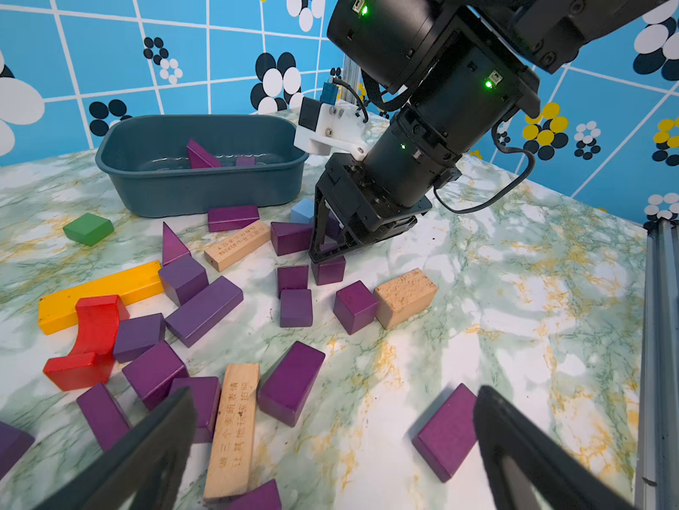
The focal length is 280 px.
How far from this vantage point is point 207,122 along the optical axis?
0.420 m

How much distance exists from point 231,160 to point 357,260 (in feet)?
0.909

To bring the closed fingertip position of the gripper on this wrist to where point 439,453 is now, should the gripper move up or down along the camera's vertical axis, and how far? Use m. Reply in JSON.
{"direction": "down", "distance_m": 0.080}

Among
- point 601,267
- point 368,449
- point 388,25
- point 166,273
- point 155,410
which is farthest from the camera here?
point 601,267

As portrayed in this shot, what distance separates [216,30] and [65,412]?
57.4 centimetres

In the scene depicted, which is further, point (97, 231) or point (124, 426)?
point (97, 231)

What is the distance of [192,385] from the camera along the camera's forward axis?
0.195 meters

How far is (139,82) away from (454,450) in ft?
2.033

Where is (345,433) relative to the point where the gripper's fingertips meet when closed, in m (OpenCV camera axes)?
(0.008, 0.076, 0.118)

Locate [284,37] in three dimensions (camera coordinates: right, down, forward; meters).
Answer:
(-0.123, -0.453, 0.606)

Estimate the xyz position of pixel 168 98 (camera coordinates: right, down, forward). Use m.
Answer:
(-0.311, -0.266, 0.491)

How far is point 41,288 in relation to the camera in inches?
10.04

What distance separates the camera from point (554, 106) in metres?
0.566

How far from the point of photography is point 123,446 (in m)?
0.068

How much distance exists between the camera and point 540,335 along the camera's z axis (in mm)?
306

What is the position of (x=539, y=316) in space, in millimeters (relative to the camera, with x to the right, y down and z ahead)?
(217, 62, 323)

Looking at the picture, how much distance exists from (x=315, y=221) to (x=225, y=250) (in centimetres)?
11.5

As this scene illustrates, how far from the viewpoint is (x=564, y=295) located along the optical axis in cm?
35.3

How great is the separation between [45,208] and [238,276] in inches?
10.13

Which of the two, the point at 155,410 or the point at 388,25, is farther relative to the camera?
the point at 388,25

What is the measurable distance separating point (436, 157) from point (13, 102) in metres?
0.545

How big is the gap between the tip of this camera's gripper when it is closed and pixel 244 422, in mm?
131

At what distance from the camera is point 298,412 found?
211mm

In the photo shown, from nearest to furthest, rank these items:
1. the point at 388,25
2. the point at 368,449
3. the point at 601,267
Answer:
the point at 388,25, the point at 368,449, the point at 601,267

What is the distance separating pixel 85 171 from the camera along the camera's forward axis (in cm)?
38.8

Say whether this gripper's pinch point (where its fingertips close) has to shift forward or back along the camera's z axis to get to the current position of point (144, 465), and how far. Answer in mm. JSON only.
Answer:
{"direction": "back", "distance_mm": 25}
